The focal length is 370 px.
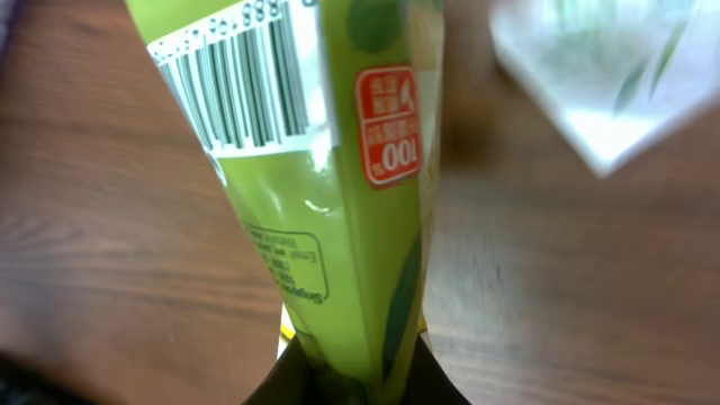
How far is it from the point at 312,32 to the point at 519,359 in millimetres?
197

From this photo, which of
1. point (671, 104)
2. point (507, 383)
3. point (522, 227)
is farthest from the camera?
point (507, 383)

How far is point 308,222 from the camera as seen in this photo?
63 millimetres

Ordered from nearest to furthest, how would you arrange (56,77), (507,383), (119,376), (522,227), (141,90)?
1. (522,227)
2. (507,383)
3. (141,90)
4. (56,77)
5. (119,376)

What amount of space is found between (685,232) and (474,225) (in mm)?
83

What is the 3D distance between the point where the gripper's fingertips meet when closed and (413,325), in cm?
2.7

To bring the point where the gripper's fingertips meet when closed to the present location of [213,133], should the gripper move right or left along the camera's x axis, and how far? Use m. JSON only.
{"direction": "left", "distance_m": 0.025}

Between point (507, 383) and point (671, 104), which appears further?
point (507, 383)

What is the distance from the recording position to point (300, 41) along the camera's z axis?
5.5 cm

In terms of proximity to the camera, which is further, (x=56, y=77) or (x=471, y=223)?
(x=56, y=77)

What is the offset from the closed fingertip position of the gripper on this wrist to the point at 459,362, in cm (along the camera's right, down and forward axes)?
(5.8, 5.6, 11.0)

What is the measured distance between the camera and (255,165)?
63mm

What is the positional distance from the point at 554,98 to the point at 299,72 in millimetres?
135

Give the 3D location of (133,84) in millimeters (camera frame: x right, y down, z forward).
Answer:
(-146, -76, 237)

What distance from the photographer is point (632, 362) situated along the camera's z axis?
170mm

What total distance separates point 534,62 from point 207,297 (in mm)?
254

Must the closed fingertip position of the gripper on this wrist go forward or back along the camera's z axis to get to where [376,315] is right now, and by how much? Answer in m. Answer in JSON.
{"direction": "back", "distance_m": 0.029}

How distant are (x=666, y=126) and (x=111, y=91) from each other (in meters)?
0.310

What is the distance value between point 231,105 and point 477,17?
134mm

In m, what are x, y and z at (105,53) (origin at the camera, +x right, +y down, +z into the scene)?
(-0.166, -0.097, 0.239)

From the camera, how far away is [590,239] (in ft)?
0.532

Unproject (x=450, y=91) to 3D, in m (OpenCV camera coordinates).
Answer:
(0.043, -0.050, 0.167)

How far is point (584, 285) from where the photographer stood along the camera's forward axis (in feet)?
0.553

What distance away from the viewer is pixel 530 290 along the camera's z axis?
0.179 meters

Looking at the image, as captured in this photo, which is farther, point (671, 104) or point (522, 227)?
point (522, 227)

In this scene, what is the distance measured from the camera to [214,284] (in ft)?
0.859

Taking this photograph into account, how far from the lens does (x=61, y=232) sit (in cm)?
31.7
